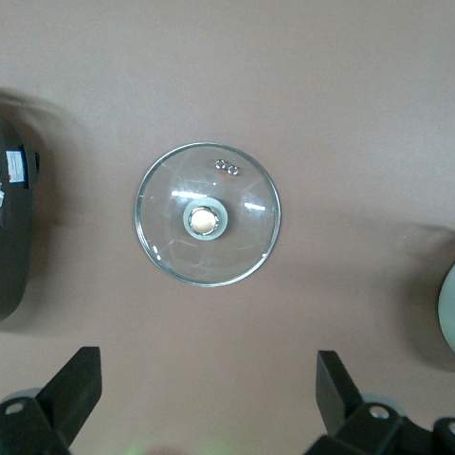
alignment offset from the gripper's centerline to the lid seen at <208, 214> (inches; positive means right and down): (-1.1, -2.1)
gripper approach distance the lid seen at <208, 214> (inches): 15.9
